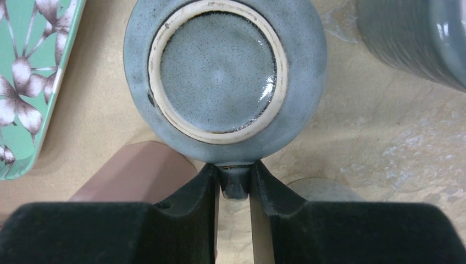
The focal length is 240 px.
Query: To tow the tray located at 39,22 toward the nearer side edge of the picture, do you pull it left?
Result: yes
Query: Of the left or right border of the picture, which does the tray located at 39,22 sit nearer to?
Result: left
